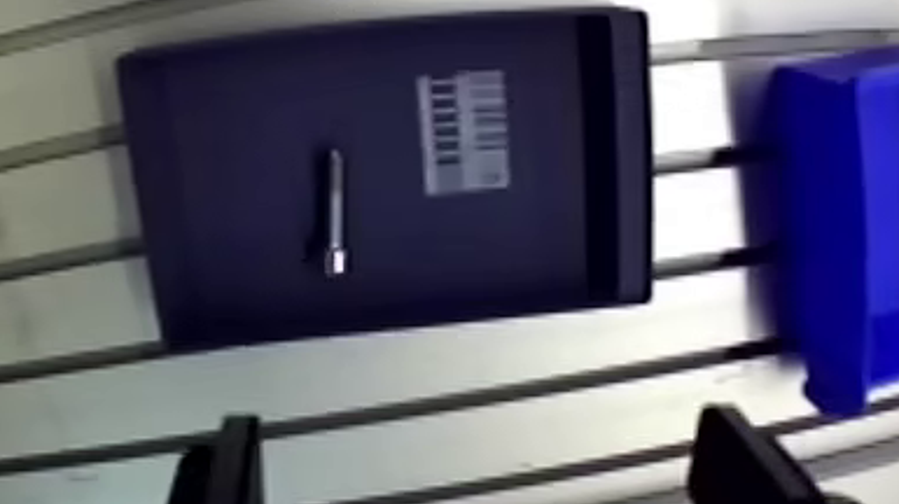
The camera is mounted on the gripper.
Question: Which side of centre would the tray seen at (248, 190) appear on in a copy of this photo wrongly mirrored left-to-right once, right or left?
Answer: right

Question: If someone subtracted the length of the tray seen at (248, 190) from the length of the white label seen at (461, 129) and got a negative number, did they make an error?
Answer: no

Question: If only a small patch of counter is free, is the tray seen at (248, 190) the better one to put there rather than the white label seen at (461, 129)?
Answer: no

